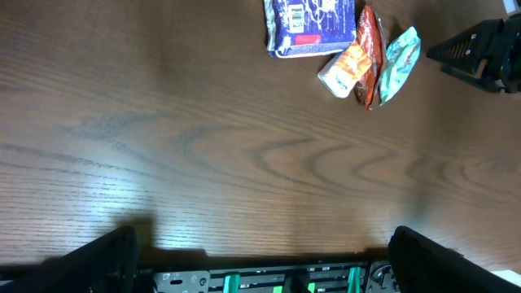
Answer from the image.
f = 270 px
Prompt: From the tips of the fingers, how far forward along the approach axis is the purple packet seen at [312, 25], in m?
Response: Close to 0.312m.

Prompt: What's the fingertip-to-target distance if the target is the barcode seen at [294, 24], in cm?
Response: Something like 31.2cm.

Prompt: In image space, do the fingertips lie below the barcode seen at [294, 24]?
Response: Yes.

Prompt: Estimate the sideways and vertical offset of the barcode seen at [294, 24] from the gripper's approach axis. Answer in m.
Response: Move 0.041m to the right and 0.065m up.

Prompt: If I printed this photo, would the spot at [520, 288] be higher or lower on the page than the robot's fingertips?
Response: In the photo, the spot at [520, 288] appears lower than the robot's fingertips.

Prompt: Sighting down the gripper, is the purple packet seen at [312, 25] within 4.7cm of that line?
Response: no

